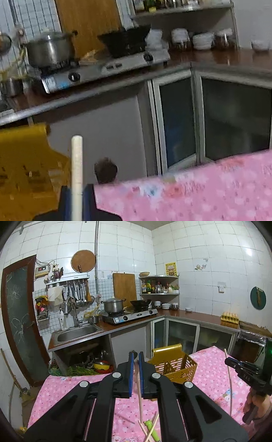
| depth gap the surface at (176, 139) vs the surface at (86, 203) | 1.36 meters |
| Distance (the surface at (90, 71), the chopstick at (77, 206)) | 1.10 meters |
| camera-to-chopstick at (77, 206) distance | 0.10 meters |
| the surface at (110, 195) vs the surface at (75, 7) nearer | the surface at (110, 195) |
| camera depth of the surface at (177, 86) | 1.38 meters |
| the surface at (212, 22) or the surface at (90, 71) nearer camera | the surface at (90, 71) |
